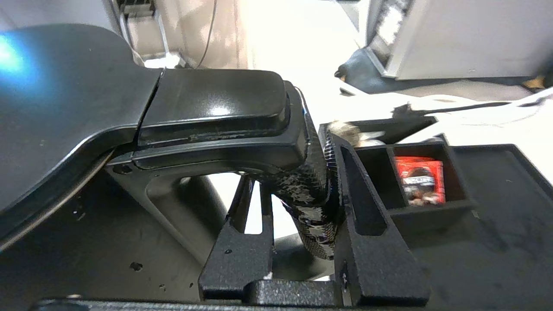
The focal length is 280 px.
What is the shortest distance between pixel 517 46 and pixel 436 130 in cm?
33.6

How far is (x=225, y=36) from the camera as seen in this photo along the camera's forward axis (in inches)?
59.95

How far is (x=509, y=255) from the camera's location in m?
0.344

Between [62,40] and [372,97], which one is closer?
[62,40]

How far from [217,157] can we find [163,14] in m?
1.515

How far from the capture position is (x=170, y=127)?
7.4 cm

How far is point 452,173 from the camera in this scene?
0.342 metres

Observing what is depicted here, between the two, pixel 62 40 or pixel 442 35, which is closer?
pixel 62 40

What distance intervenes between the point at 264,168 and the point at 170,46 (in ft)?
4.726

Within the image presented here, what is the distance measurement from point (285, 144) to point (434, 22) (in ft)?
1.653

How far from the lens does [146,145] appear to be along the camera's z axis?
0.249 ft

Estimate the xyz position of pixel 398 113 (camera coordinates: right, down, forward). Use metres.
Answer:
(0.207, -0.077, 0.474)

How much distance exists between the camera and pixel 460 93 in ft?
1.836

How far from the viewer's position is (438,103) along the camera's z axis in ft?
1.719

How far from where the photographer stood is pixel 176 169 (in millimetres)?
81

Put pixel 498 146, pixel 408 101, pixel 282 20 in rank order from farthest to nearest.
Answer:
1. pixel 282 20
2. pixel 408 101
3. pixel 498 146

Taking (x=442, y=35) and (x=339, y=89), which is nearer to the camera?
(x=442, y=35)

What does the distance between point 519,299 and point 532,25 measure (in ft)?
1.526

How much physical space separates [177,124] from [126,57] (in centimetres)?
4.2

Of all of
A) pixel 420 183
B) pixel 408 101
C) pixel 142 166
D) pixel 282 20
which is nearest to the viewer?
pixel 142 166

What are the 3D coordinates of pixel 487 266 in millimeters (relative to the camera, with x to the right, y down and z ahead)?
(254, 130, 333)

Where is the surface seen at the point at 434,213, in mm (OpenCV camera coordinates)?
(182, 63, 320)

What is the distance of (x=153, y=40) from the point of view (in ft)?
4.086
